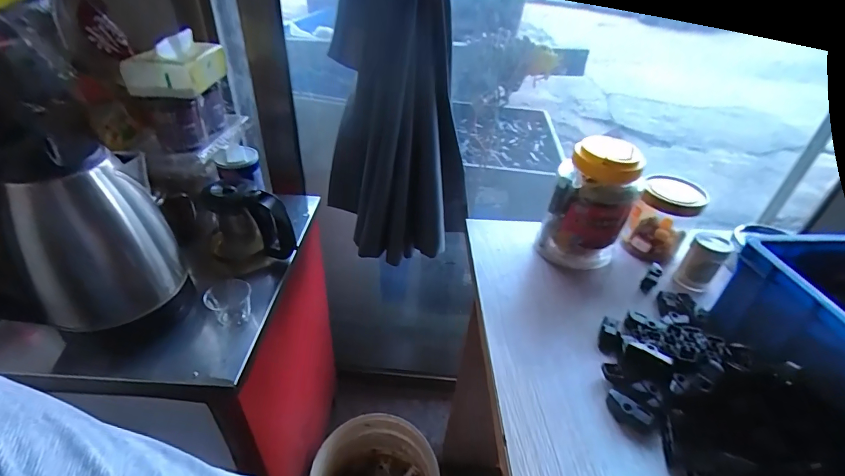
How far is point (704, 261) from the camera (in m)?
0.53
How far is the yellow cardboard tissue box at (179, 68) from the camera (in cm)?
56.0
